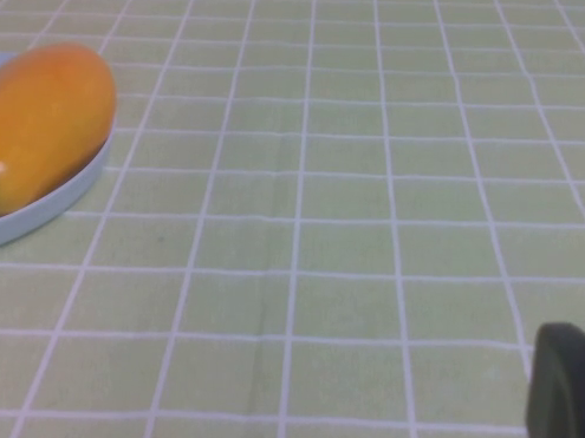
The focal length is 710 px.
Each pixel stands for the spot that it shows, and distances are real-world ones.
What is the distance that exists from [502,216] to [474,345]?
0.10m

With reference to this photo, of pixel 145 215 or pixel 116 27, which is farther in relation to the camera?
pixel 116 27

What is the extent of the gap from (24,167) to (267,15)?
11.97 inches

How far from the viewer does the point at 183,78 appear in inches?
19.88

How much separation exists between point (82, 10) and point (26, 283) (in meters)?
0.33

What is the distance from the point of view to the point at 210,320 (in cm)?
32.0

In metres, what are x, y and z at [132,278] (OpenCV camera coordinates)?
(-0.075, 0.028, 0.342)

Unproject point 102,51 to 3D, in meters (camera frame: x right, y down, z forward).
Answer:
(-0.138, -0.122, 0.537)

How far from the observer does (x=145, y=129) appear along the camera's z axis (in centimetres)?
45.0

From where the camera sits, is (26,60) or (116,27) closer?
(26,60)

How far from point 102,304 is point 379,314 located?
12.6cm

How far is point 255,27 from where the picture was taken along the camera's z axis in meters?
0.57

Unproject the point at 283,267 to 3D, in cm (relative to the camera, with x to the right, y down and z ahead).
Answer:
(-0.5, 2.4, 34.8)

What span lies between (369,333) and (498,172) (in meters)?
0.15

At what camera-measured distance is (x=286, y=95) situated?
0.49 metres

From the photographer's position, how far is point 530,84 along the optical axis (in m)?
0.50

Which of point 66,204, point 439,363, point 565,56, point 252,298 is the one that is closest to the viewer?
point 439,363

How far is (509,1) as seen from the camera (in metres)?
0.62

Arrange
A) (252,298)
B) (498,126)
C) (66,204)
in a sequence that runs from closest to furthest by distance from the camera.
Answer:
(252,298) < (66,204) < (498,126)

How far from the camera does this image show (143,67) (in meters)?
0.52

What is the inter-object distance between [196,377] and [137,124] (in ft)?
0.69

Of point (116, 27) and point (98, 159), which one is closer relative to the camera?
point (98, 159)

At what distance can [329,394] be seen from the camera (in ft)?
0.94
